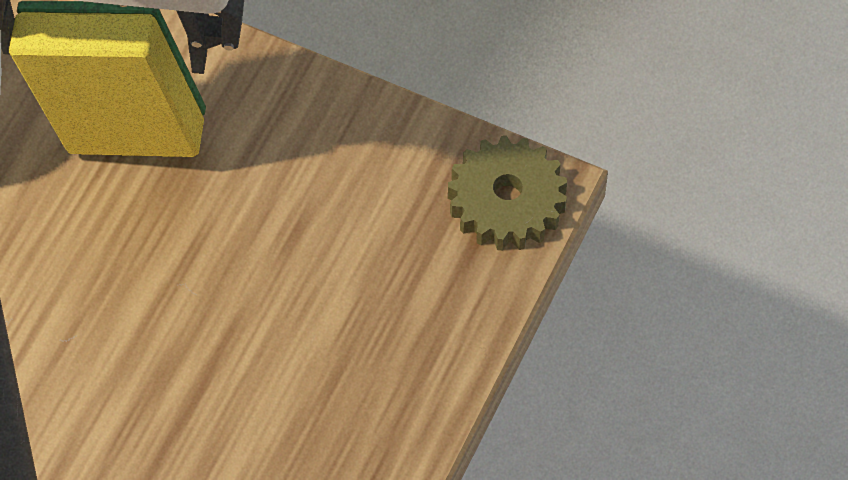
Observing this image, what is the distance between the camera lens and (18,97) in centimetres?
154.4

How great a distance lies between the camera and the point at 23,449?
108.2 cm

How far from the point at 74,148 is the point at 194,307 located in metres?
0.10

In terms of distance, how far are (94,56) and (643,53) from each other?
92.5 centimetres

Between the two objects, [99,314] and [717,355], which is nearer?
[99,314]

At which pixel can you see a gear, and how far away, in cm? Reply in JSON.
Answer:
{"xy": [499, 212], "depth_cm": 150.1}

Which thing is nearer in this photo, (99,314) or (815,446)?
(99,314)

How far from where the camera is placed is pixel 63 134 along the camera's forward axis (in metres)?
1.50

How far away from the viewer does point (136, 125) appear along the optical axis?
4.860ft

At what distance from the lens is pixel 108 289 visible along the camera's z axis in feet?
4.89

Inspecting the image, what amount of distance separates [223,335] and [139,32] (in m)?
0.16

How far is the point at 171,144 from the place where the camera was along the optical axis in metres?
1.50

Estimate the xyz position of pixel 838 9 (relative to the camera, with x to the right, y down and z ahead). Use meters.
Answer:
(0.313, -0.174, 2.308)

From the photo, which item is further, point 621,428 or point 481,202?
point 621,428

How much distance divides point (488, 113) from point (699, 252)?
19.1 centimetres

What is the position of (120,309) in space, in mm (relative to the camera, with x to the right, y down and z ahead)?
(-148, 34, 1487)

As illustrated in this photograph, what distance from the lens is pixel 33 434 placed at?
145.4cm

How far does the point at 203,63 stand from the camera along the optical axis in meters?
1.43
